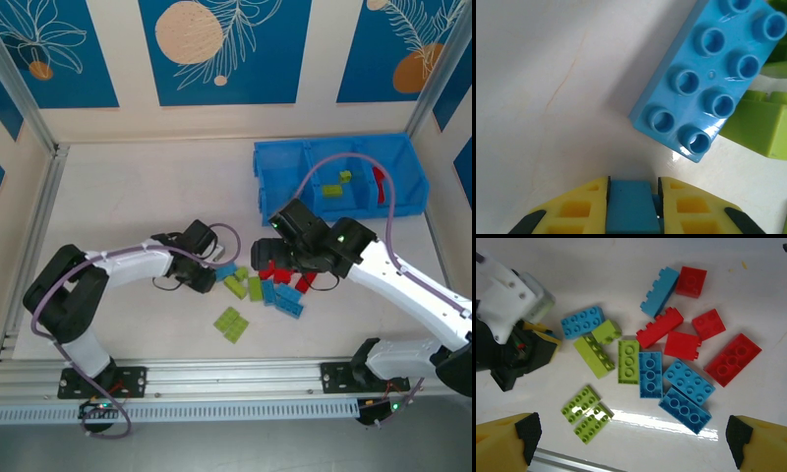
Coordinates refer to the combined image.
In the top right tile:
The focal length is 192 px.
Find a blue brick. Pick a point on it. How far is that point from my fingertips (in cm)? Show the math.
Where the fingertips would meet: pixel (635, 188), depth ≈ 9.4 cm
Blue brick: pixel (629, 209), depth ≈ 6.5 cm
Forward = object depth - fingertip depth = 6.5 - 9.4 = -2.9 cm
Right of the fingertips ≈ -0.2 cm
Down from the fingertips ≈ -0.3 cm
Total distance = √(forward² + right² + down²) = √((-2.9)² + (-0.2)² + (-0.3)²) = 2.9 cm
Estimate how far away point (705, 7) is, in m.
0.066
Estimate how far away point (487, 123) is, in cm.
8.3
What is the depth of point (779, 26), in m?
0.067
